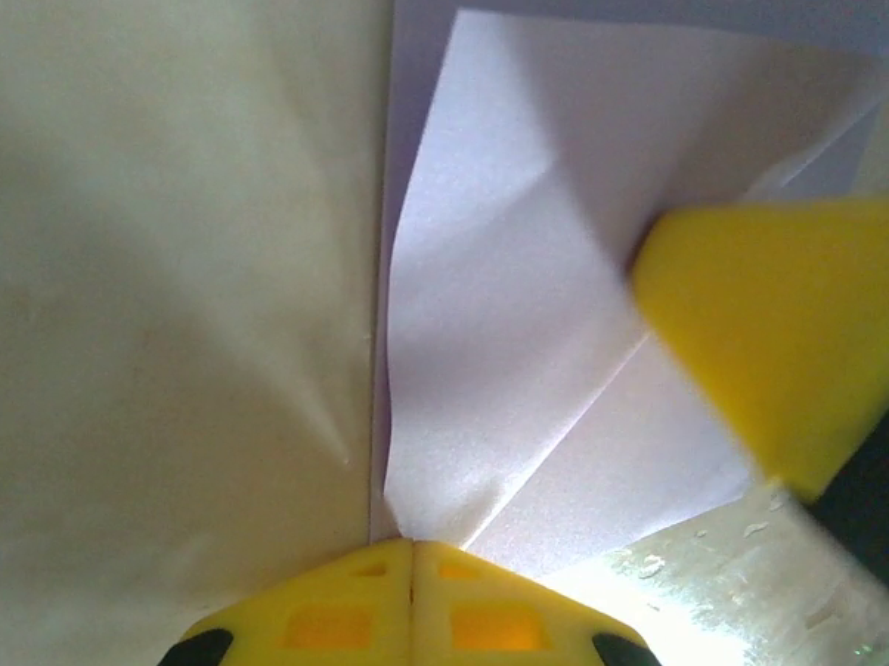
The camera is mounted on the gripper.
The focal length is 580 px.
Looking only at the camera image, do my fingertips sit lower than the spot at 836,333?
Yes.
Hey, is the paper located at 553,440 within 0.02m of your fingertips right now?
No.
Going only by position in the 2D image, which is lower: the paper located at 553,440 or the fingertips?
The fingertips.
